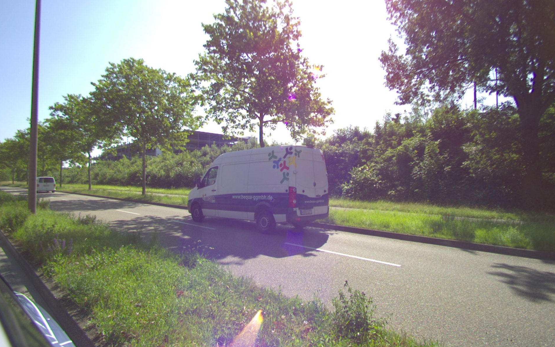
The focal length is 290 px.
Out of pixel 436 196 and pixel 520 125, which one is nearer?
pixel 520 125

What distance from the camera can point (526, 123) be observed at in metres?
16.1

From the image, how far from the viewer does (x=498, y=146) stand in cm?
1529

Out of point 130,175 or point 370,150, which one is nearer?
point 370,150

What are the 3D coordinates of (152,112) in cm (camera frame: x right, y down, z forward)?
(-1019, -482, 2353)

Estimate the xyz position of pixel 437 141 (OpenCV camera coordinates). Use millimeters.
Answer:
(12401, -2429, 22795)

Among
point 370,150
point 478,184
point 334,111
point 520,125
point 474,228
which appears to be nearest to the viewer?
point 474,228

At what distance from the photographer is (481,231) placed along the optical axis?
7747mm

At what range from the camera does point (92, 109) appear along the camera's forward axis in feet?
71.8

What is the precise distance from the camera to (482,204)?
55.9ft

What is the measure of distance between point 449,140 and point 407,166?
3471mm

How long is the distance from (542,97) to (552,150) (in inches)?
115

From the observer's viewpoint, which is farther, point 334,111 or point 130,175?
point 130,175

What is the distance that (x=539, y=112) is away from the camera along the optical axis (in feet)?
52.2

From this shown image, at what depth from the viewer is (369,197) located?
2158 cm

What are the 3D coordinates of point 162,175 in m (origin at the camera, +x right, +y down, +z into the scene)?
(-17.74, 0.23, 44.58)

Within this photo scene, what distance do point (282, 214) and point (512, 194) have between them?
49.7ft

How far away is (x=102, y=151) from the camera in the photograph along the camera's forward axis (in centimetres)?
3709

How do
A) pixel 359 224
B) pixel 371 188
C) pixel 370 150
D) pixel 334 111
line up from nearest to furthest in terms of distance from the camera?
1. pixel 359 224
2. pixel 334 111
3. pixel 371 188
4. pixel 370 150

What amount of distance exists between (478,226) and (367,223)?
10.2 ft

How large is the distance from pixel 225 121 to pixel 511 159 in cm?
1593

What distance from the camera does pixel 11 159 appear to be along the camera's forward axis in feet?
202

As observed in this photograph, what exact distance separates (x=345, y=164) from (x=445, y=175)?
14637 mm
